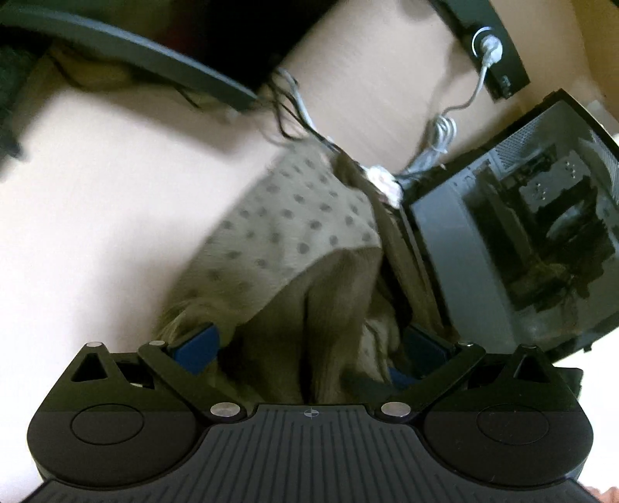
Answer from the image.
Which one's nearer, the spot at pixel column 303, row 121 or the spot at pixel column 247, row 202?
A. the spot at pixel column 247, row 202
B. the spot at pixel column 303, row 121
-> A.
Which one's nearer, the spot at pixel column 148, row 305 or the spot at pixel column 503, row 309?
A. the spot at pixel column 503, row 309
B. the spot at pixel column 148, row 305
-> B.
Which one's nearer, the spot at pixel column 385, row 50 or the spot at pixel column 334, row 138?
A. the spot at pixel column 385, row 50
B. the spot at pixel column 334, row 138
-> A.
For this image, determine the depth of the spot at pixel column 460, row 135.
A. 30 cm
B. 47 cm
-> B.
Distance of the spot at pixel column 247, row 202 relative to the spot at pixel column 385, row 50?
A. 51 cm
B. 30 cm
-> B.
